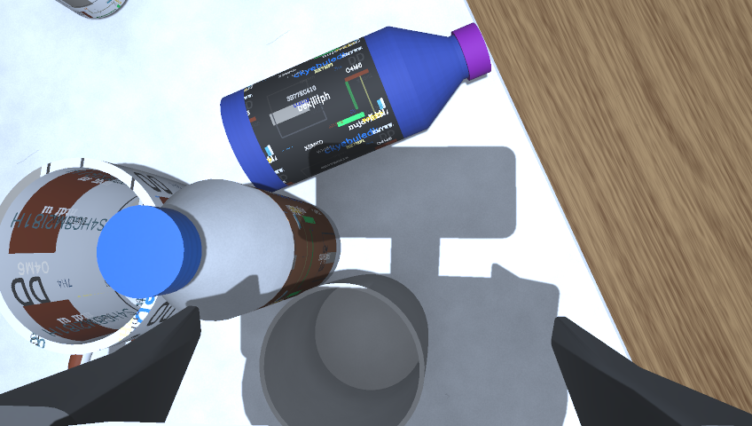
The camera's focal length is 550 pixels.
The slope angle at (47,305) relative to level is 90°.
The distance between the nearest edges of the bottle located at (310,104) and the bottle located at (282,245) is 0.4 centimetres.
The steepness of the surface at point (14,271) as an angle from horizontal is 90°.
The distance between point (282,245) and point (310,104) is 10.0 centimetres.
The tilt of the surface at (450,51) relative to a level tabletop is 31°.
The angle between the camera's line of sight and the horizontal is 82°.
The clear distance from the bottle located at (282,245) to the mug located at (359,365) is 0.5 centimetres.
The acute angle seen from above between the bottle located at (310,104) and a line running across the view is 21°.
